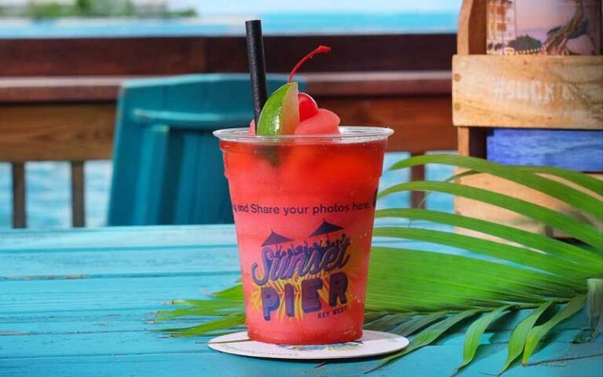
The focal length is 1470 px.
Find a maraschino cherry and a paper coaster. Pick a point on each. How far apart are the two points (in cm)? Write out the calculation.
Maraschino cherry: pixel (303, 96), depth ≈ 76.4 cm
Paper coaster: pixel (312, 350), depth ≈ 76.1 cm
Gap in the image plane ≈ 13.1 cm
Depth gap = 76.4 - 76.1 = 0.3 cm
Distance = sqrt(gap in the image plane^2 + depth gap^2) = sqrt(13.1^2 + 0.3^2) = 13.1 cm
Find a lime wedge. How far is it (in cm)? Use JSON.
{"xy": [280, 112], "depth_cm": 75.6}
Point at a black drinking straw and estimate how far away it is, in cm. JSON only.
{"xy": [256, 66], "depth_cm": 78.1}
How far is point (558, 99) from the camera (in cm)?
114.1
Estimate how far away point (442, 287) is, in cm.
84.3
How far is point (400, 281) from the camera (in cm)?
85.3
